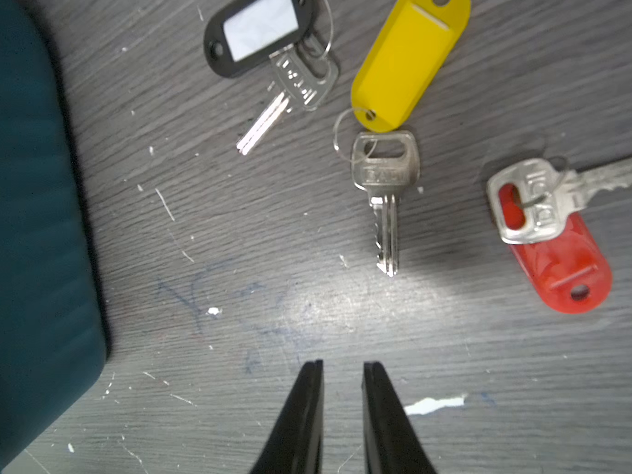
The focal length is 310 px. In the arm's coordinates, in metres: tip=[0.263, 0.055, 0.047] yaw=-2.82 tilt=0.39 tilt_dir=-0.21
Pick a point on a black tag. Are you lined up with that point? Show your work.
Black tag: pixel (264, 20)
Spot straight below the gripper: (385, 302)
Gap right in the image ~ -0.045 m
Gap up in the image ~ 0.102 m
Image right, in the arm's axes = (cos(yaw), sin(yaw)) = (cos(-2.82), sin(-2.82)) = (-0.949, -0.316)
Image up, in the arm's axes = (-sin(yaw), cos(yaw)) = (0.316, -0.949)
Move = gap right * image right + gap up * image up = -0.045 * (-0.949, -0.316) + 0.102 * (0.316, -0.949) = (0.075, -0.083) m
Target = tip + move = (0.263, 0.055) + (0.075, -0.083) = (0.338, -0.028) m
Length of the move = sqrt(0.075**2 + (-0.083)**2) = 0.112 m
Lined up (within 0.02 m)? 0.112 >= 0.02, so no
